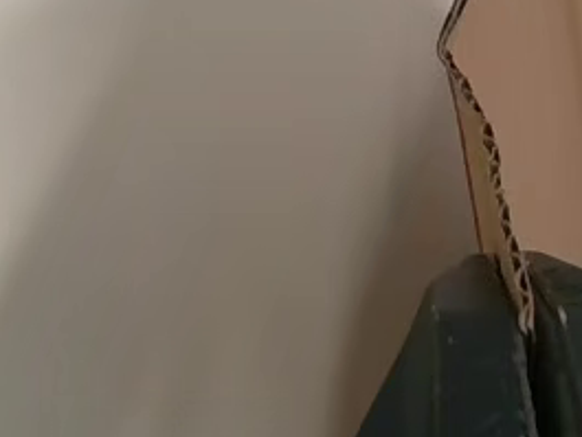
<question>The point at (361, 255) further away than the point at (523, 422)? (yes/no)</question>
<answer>Yes</answer>
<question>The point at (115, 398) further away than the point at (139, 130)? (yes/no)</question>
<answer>No</answer>
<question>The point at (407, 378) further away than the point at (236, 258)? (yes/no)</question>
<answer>No</answer>
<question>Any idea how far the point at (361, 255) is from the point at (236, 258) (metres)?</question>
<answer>0.041</answer>
